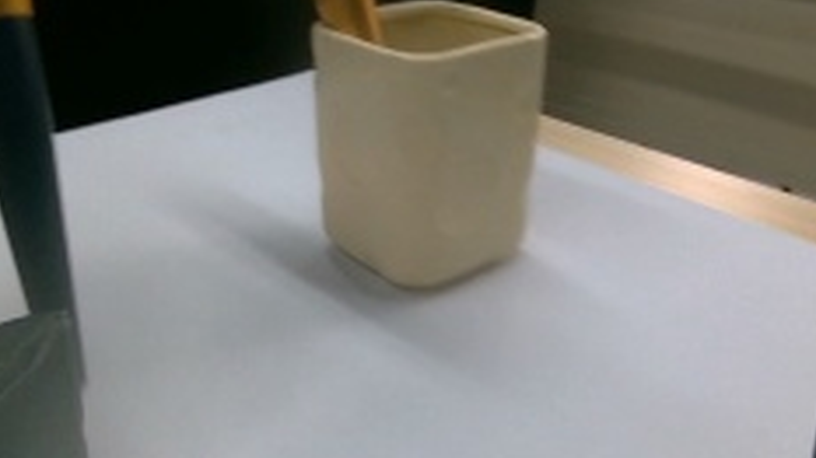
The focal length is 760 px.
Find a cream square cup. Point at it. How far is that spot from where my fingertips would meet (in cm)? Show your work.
Where the fingertips would meet: pixel (440, 330), depth ≈ 11.2 cm
Cream square cup: pixel (429, 96), depth ≈ 28.9 cm
Forward = object depth - fingertip depth = 28.9 - 11.2 = 17.7 cm
Right of the fingertips ≈ 1.0 cm
Down from the fingertips ≈ -7.9 cm
Total distance = sqrt(forward^2 + right^2 + down^2) = sqrt(17.7^2 + 1.0^2 + (-7.9)^2) = 19.4 cm
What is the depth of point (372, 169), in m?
0.318
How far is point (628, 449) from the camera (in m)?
0.258
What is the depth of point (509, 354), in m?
0.304
